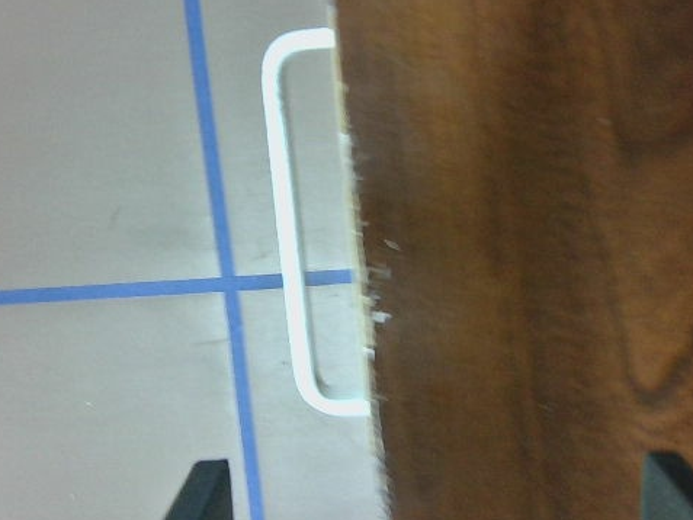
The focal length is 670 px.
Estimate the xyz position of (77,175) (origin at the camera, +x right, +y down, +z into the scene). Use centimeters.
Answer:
(-17.7, -5.6, 45.3)

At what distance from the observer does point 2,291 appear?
1.554 ft

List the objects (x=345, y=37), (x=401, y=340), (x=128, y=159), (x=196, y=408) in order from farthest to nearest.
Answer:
(x=196, y=408) > (x=128, y=159) > (x=401, y=340) > (x=345, y=37)

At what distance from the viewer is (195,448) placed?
0.491 meters

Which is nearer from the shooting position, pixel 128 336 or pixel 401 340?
pixel 401 340

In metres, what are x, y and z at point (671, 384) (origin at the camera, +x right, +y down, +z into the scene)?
(0.118, 0.045, 0.241)

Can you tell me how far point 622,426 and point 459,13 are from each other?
0.158 m

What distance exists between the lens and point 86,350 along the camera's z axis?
48.0 centimetres

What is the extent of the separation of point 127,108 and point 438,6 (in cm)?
28.3

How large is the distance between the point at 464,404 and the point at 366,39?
13.3 centimetres

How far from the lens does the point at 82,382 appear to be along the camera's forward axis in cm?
48.5

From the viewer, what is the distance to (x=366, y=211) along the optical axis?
0.232 m

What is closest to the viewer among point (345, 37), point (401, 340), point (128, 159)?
point (345, 37)

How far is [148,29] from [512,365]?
0.321 meters

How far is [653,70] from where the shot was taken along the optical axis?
21.8 centimetres

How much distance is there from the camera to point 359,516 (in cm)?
49.5

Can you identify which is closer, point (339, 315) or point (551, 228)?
point (551, 228)

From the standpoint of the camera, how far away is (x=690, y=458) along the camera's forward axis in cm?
24.7

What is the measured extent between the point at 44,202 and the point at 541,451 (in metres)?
0.361

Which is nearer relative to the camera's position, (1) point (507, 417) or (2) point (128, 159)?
(1) point (507, 417)

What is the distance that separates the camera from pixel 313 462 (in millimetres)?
488

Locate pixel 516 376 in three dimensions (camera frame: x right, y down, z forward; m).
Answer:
(0.062, 0.042, 0.243)

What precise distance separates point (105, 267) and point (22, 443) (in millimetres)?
146
